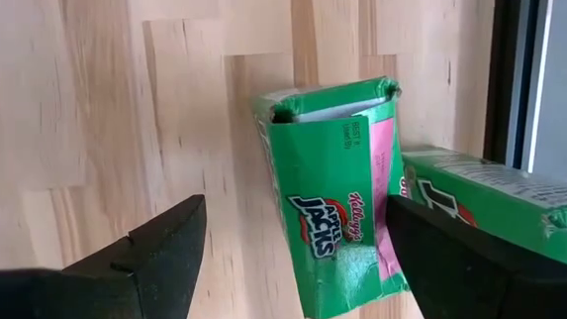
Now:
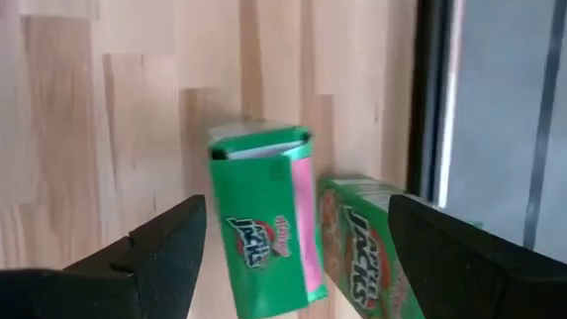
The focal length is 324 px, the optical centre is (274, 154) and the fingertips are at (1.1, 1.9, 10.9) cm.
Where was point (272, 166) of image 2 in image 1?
[347, 130]
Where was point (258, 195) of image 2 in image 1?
[329, 167]
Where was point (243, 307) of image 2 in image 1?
[312, 304]
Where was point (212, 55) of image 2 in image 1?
[259, 16]
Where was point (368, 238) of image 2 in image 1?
[455, 218]
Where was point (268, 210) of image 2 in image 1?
[341, 185]
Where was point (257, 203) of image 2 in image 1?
[328, 177]
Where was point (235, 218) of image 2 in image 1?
[300, 196]
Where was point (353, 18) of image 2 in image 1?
out of view
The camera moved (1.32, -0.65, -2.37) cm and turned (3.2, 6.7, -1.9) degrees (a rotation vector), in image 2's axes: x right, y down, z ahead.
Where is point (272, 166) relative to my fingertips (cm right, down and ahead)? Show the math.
Match in image 1: (347, 130)
Lens distortion: small
With the camera's turn undone = (347, 130) rotated by (-3.2, -6.7, 1.9) degrees = (308, 150)
Shift in x = 308 - 272 = 36 px
Pixels from centre = 308 - 274 = 34 px
Depth = (focal length · move right - pixels from centre · move ahead) / shift = (324 · 1.32 - 34 · (-2.37)) / 36 = (427.68 - (-80.58)) / 36 = 508.26 / 36 = 14.1 cm
Right of the camera = (x - centre x) · depth / focal length = (272 - 274) · 14.1 / 324 = -0.1 cm
Down from the camera = (y - centre y) · depth / focal length = (166 - 154) · 14.1 / 324 = 0.5 cm
From the fingertips = (right, down, depth) - fingertips = (-0.1, 0.5, 14.1) - (1.1, 1.9, 10.9) = (-1.2, -1.4, 3.2) cm
Would closing now pinch that exact spot? no
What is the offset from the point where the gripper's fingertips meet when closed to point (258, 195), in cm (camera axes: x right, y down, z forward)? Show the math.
Match in image 1: (329, 167)
Lens distortion: small
With the camera's turn undone = (329, 167) rotated by (-3.2, -6.7, 1.9) degrees = (290, 186)
Shift in x = 290 - 258 = 32 px
Pixels from centre = 290 - 274 = 16 px
Depth = (focal length · move right - pixels from centre · move ahead) / shift = (324 · 1.32 - 16 · (-2.37)) / 32 = (427.68 - (-37.92)) / 32 = 465.6 / 32 = 14.6 cm
Right of the camera = (x - centre x) · depth / focal length = (258 - 274) · 14.6 / 324 = -0.7 cm
Down from the camera = (y - centre y) · depth / focal length = (195 - 154) · 14.6 / 324 = 1.8 cm
From the fingertips = (right, down, depth) - fingertips = (-0.7, 1.8, 14.6) - (1.1, 1.9, 10.9) = (-1.8, -0.1, 3.7) cm
Would closing now pinch that exact spot? no
